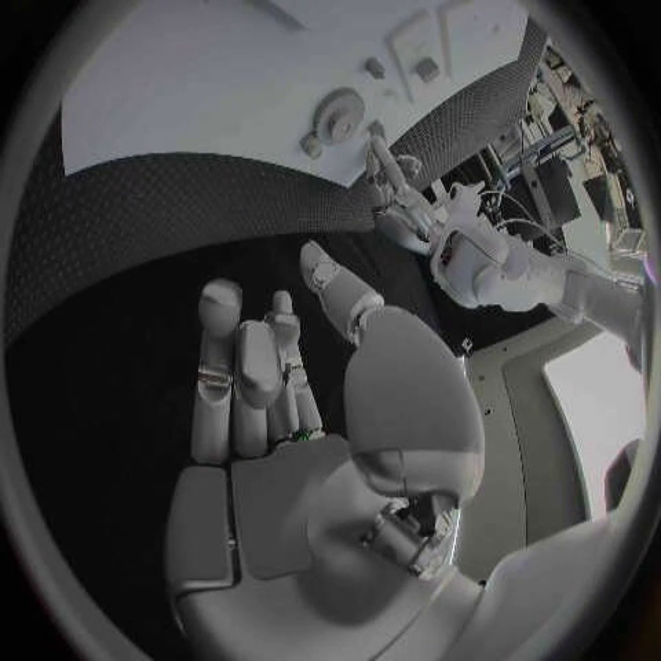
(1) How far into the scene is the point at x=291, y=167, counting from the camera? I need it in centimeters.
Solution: 20.0 centimeters
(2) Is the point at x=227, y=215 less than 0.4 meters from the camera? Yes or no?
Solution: Yes
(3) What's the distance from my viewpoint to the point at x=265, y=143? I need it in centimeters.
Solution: 14.8 centimeters
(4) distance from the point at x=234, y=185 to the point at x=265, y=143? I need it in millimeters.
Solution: 55 millimeters
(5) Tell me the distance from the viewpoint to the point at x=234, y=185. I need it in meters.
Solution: 0.176 meters
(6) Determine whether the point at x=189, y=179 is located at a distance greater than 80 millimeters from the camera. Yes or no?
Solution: Yes
